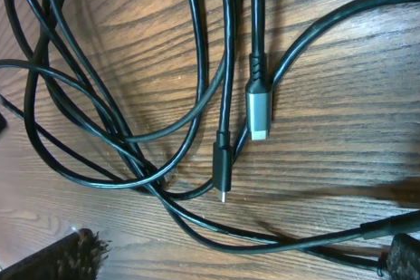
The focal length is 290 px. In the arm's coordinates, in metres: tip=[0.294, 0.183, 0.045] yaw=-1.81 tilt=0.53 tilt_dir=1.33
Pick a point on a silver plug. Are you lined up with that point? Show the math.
Silver plug: pixel (258, 113)
Where the gripper would land: (308, 171)
Error right in the image ≈ -0.021 m
Error up in the image ≈ 0.029 m
Image right, in the arm's axes = (cos(yaw), sin(yaw)) = (cos(-1.81), sin(-1.81)) = (-0.237, -0.972)
Image up, in the arm's axes = (-sin(yaw), cos(yaw)) = (0.972, -0.237)
Move = error right × image right + error up × image up = -0.021 × (-0.237, -0.972) + 0.029 × (0.972, -0.237) = (0.033, 0.014) m
Target = tip + move = (0.294, 0.183) + (0.033, 0.014) = (0.327, 0.197) m
Distance to move = √(0.033² + 0.014²) = 0.036 m
Lined up (within 0.02 m)? 0.036 ≥ 0.02, so no
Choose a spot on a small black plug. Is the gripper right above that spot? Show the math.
Small black plug: pixel (222, 173)
Where the gripper would land: (308, 171)
Error right in the image ≈ -0.038 m
Error up in the image ≈ -0.004 m
Image right, in the arm's axes = (cos(yaw), sin(yaw)) = (cos(-1.81), sin(-1.81)) = (-0.237, -0.972)
Image up, in the arm's axes = (-sin(yaw), cos(yaw)) = (0.972, -0.237)
Move = error right × image right + error up × image up = -0.038 × (-0.237, -0.972) + (-0.004) × (0.972, -0.237) = (0.005, 0.038) m
Target = tip + move = (0.294, 0.183) + (0.005, 0.038) = (0.299, 0.221) m
Distance to move = √(0.005² + 0.038²) = 0.038 m
Lined up (within 0.02 m)? 0.038 ≥ 0.02, so no
